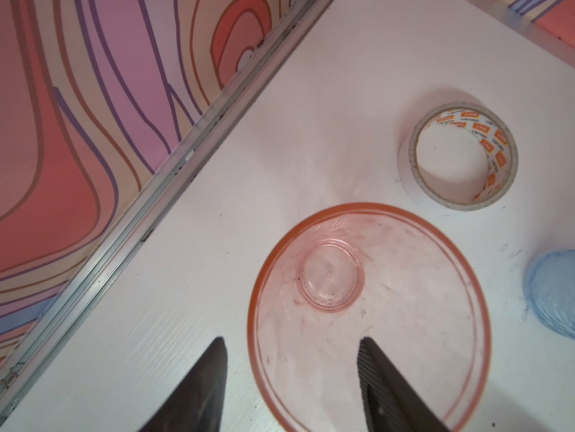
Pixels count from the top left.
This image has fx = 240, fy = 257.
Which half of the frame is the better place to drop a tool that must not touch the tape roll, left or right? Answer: left
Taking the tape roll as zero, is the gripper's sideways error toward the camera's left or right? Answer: left
